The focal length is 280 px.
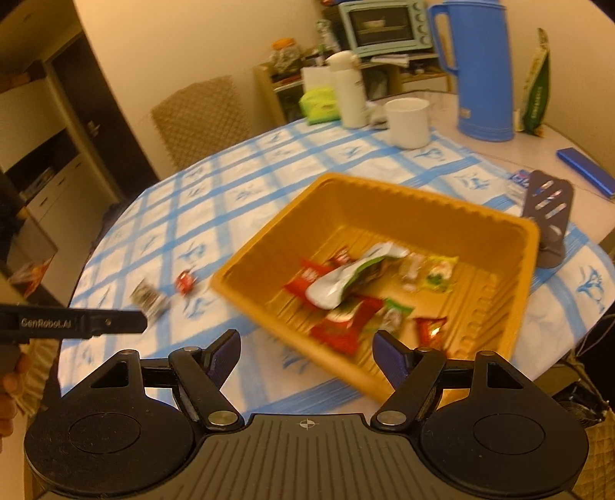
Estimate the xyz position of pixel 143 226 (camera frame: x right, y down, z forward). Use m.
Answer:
(-0.378, -0.090, 0.583)

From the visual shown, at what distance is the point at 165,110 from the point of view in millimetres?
1082

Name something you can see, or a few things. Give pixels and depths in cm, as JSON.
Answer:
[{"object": "white mug", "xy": [408, 122], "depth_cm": 44.2}, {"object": "blue thermos jug", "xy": [482, 73], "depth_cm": 37.0}, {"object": "orange plastic tray", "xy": [423, 209], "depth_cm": 29.0}, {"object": "red packet", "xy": [185, 282], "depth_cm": 37.7}, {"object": "dark stand", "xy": [549, 219], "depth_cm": 22.2}, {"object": "white pouch", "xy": [346, 279], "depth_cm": 28.0}]

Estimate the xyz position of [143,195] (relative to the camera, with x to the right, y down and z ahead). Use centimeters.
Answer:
(-47.5, -20.3, 72.3)

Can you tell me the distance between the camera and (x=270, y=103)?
119.0cm

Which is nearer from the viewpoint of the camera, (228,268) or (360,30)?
(228,268)

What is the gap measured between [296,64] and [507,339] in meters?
1.376

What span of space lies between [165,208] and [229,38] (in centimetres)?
110.3

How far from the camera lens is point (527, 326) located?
0.218 metres

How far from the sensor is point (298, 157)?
1.886ft

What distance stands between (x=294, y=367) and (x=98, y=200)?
3250mm

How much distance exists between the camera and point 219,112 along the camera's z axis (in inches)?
46.30

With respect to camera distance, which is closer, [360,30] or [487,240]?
[487,240]

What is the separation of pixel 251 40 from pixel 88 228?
7.568ft

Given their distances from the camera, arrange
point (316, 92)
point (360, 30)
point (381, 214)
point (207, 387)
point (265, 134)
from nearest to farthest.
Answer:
point (207, 387) → point (381, 214) → point (316, 92) → point (265, 134) → point (360, 30)

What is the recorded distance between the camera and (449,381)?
0.261ft

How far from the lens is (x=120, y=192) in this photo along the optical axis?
2.824m

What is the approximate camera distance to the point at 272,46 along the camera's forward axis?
1.105 meters
